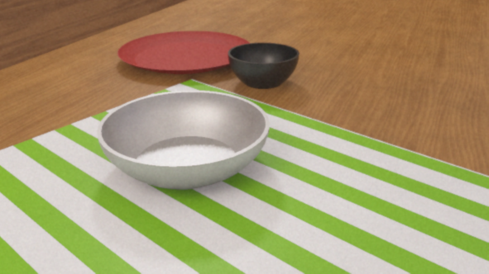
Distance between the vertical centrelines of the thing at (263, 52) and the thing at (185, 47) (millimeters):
141 millimeters
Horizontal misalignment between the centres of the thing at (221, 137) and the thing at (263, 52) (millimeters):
204 millimeters
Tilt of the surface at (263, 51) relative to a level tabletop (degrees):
77°
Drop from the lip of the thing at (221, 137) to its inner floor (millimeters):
35 millimeters
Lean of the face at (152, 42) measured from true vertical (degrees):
64°
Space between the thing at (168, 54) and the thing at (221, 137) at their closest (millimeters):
127 millimeters
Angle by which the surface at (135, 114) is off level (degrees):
68°
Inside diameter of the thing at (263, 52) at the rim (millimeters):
79 millimeters
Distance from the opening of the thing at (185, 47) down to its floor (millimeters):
12 millimeters
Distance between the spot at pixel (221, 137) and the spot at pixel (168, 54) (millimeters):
276 millimeters
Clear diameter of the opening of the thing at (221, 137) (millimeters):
132 millimeters
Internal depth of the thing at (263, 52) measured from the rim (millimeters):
33 millimeters
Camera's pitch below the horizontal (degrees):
28°
